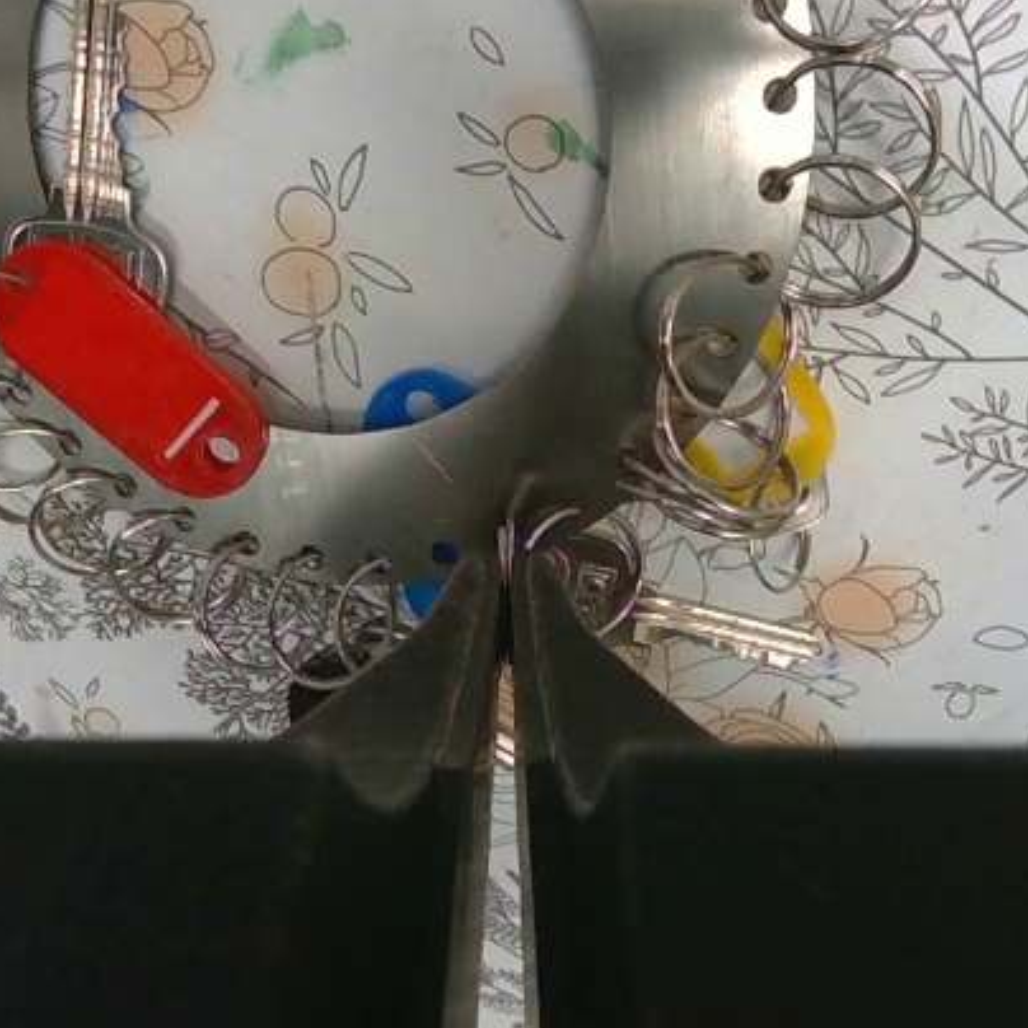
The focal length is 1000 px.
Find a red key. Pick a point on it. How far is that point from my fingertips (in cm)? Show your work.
Where the fingertips would meet: at (505, 577), depth ≈ 14.9 cm
Red key: at (82, 329), depth ≈ 15.4 cm
Forward = object depth − fingertip depth = 15.4 − 14.9 = 0.5 cm
Right of the fingertips ≈ -6.5 cm
Down from the fingertips ≈ -3.8 cm
Total distance = √(forward² + right² + down²) = √(0.5² + (-6.5)² + (-3.8)²) = 7.5 cm
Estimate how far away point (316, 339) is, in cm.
15.8
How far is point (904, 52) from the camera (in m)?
0.130
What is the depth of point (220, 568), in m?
0.177
